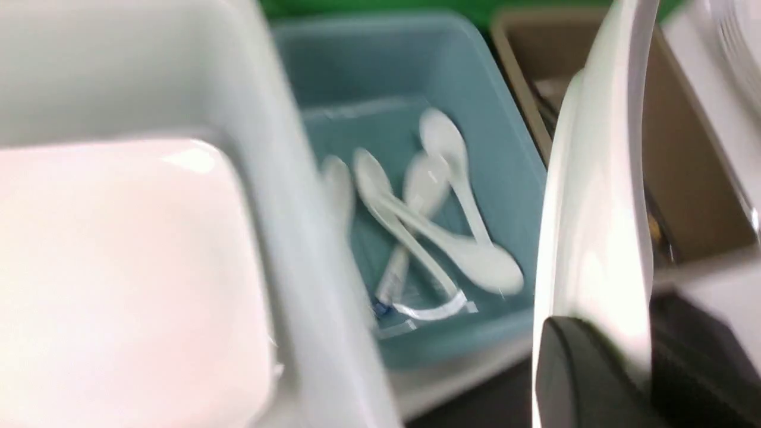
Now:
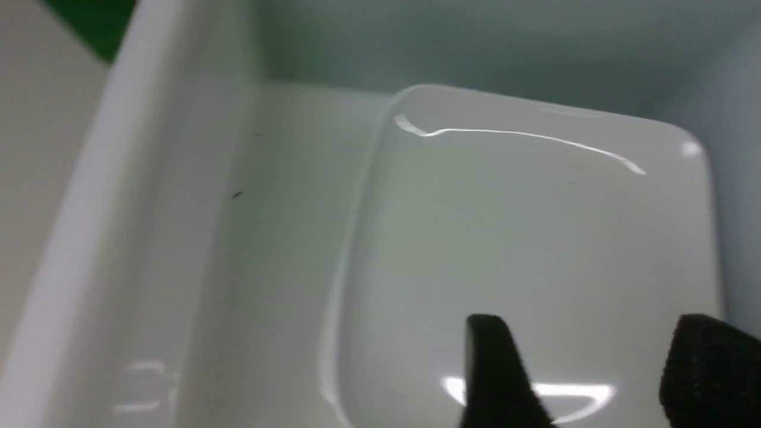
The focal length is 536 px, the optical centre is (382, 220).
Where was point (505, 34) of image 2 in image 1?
[54, 90]
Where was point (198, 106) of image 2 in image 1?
out of view
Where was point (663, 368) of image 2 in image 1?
on the gripper
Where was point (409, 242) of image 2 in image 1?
out of view
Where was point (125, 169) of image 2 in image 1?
out of view
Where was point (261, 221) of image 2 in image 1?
out of view
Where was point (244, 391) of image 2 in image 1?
out of view
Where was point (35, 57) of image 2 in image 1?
out of view
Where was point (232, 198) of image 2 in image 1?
out of view
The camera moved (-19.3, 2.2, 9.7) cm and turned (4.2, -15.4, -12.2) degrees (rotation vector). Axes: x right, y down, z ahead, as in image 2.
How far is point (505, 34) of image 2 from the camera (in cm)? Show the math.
Same point in image 1: (54, 90)
Lens distortion: small
Without the rotation = (54, 90) rotated by (-4.2, 15.4, 12.2) degrees = (256, 98)
Parallax in x = 256 - 505 = -249 px
Pixels from centre = 256 - 382 = -126 px
Depth = (focal length × move right - pixels from centre × move ahead) / parallax = (536 × (-19.3) - (-126) × 9.7) / (-249) = (-10344.8 - (-1222.2)) / (-249) = -9122.6 / (-249) = 36.6 cm
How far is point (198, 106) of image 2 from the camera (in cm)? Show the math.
Same point in image 1: out of view, so can't triangulate
Estimated depth ≈ 30.2 cm
